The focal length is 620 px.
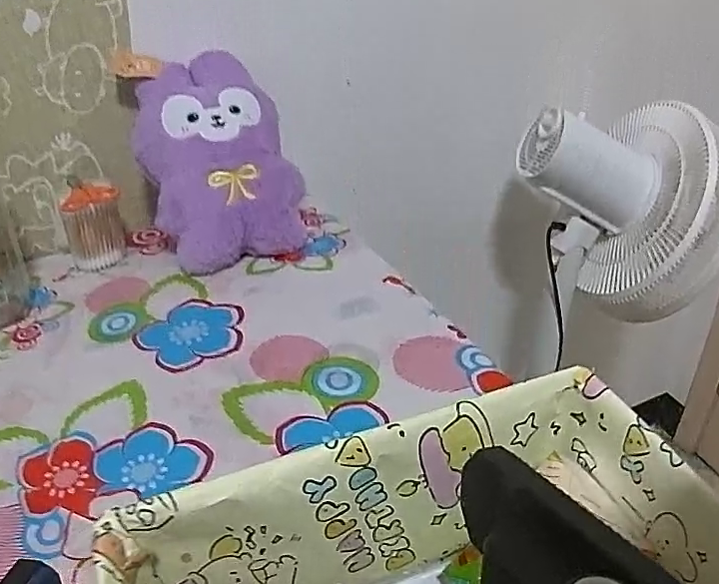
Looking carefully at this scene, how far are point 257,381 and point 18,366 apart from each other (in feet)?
0.64

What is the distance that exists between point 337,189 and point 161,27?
0.28 m

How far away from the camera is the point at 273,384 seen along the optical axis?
1.276 ft

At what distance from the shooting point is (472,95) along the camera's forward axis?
74.5cm

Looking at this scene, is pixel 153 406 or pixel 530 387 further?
pixel 153 406

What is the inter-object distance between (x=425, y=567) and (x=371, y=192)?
0.56 metres

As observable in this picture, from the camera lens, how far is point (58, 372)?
0.41 meters

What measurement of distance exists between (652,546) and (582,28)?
2.512 ft

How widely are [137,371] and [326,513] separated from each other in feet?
0.82

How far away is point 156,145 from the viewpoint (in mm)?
524

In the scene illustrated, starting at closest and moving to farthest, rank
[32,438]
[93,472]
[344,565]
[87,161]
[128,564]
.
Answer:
1. [128,564]
2. [344,565]
3. [93,472]
4. [32,438]
5. [87,161]

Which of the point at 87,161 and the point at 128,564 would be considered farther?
the point at 87,161

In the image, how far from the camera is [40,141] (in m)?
0.55

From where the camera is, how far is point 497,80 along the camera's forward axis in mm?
751

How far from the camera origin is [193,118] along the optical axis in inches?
20.66

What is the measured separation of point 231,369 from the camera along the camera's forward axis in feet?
1.33

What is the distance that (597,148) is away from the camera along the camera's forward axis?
64.1 centimetres

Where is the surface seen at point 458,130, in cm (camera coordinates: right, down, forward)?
(12.7, -20.8, 76.1)

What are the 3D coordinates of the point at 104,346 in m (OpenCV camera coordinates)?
(-0.191, 0.037, 0.434)

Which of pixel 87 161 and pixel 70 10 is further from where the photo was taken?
pixel 87 161

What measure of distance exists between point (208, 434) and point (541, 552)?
0.30 meters

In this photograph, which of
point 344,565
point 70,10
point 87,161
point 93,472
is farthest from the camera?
point 87,161

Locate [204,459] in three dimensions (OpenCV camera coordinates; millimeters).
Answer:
(-88, 94, 330)
